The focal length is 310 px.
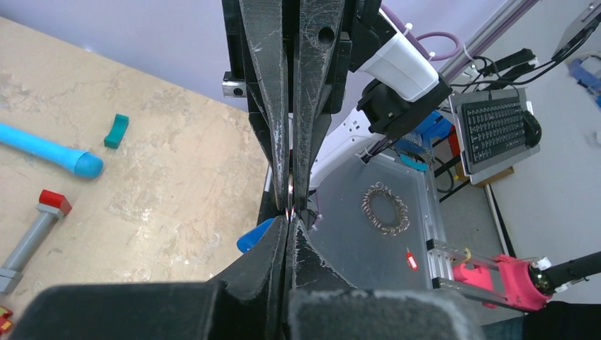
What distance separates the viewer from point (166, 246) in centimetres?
59.5

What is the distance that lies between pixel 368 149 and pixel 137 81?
26.44 inches

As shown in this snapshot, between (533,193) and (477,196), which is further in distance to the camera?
(477,196)

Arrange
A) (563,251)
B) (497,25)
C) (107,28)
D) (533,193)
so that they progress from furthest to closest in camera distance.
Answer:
1. (533,193)
2. (563,251)
3. (107,28)
4. (497,25)

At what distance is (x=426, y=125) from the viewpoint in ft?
3.771

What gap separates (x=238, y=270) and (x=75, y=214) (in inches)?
24.50

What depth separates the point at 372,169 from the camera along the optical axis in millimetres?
965

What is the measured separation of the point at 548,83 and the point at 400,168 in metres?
2.356

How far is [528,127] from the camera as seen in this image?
82.6 centimetres

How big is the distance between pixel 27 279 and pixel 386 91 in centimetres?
64.6

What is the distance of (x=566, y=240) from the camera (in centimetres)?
206.9

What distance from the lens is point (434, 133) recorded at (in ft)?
3.890

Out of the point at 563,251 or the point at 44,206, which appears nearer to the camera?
the point at 44,206

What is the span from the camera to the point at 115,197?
0.600m

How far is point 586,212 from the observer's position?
200.9 centimetres

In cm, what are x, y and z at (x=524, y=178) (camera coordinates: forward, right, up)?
(248.1, 180.1, -5.1)

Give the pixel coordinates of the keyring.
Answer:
[254, 237]

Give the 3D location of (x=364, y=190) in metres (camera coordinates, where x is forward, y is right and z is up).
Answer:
(0.904, 0.176, -0.052)
